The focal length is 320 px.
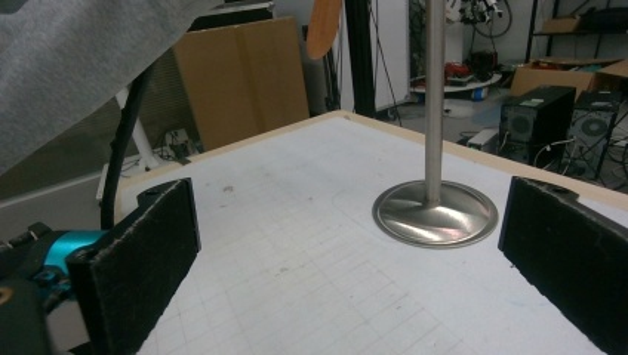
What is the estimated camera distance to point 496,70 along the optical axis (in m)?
3.121

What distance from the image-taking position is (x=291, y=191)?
507 millimetres

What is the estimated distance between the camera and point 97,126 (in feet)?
8.380

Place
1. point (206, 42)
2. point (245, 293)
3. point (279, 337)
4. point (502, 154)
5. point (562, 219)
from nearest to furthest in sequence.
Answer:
point (562, 219) → point (279, 337) → point (245, 293) → point (502, 154) → point (206, 42)

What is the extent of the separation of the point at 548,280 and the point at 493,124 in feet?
8.553

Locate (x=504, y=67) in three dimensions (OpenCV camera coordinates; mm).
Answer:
(1843, -1062, 3091)

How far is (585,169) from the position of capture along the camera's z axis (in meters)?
1.482

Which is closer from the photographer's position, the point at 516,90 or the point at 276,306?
the point at 276,306

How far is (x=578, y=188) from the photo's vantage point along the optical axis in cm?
40.7

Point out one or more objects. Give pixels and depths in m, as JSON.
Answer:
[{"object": "gridded mat", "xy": [296, 281], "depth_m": 0.333}]

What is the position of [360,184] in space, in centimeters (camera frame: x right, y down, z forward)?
(7.2, 1.1, 49.3)

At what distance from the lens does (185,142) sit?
2.570 meters

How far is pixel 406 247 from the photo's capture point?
0.354 metres

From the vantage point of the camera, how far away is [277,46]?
2137 mm

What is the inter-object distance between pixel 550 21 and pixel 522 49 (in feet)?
1.239

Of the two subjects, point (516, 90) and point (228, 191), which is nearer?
point (228, 191)

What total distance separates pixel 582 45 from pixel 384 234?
3.430 m

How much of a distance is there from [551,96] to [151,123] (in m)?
2.666
